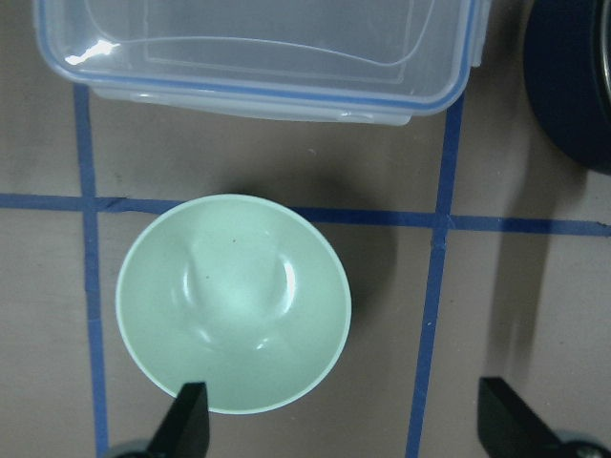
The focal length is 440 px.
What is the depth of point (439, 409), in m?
0.33
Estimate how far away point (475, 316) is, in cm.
31.2
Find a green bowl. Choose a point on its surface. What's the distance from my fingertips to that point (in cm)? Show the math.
Where the fingertips would meet: at (340, 388), depth ≈ 16.0 cm
Green bowl: at (234, 291), depth ≈ 30.4 cm
Forward = object depth - fingertip depth = 30.4 - 16.0 = 14.4 cm
Right of the fingertips ≈ -6.2 cm
Down from the fingertips ≈ -1.5 cm
Straight-line distance = √(forward² + right² + down²) = √(14.4² + (-6.2)² + (-1.5)²) = 15.7 cm
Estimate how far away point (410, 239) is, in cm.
30.0
